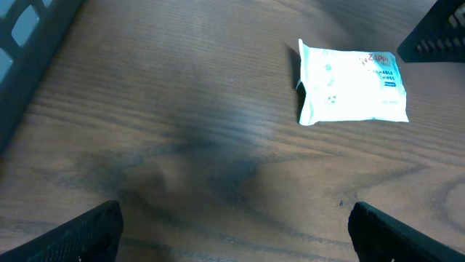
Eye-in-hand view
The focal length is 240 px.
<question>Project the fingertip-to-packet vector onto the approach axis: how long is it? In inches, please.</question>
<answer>Approximately 5.4 inches</answer>
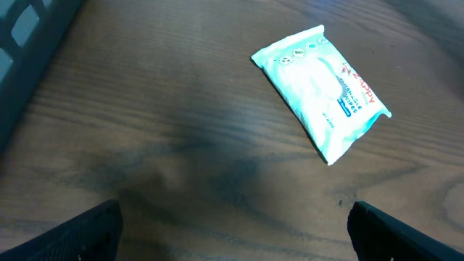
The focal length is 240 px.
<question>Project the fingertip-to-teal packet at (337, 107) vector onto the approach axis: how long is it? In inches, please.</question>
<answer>Approximately 4.8 inches</answer>
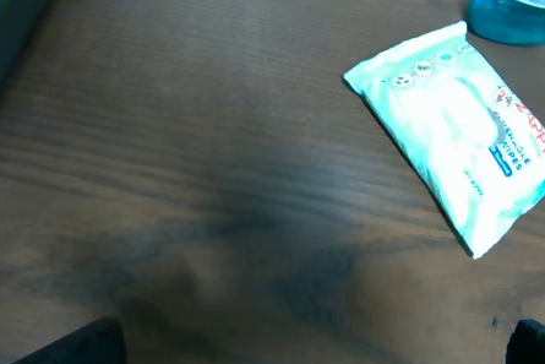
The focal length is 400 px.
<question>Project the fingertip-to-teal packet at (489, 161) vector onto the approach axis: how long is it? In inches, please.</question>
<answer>Approximately 4.8 inches</answer>
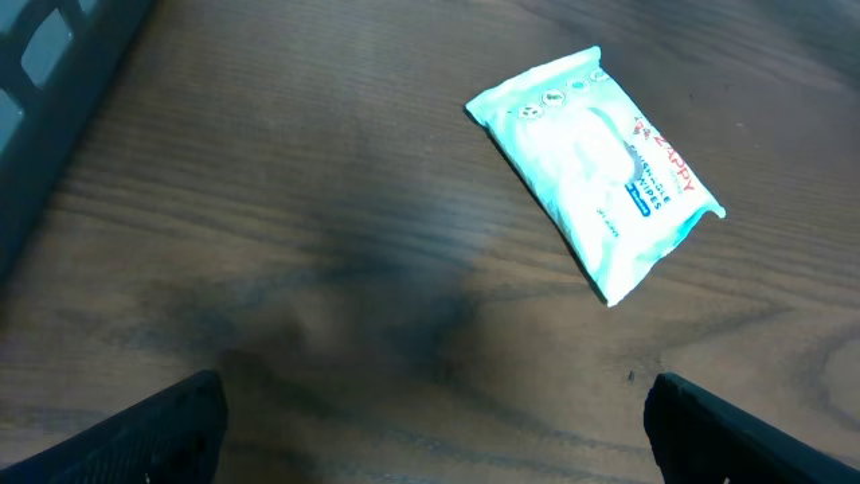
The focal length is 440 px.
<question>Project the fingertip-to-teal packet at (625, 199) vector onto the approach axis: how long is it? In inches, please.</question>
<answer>Approximately 4.8 inches</answer>
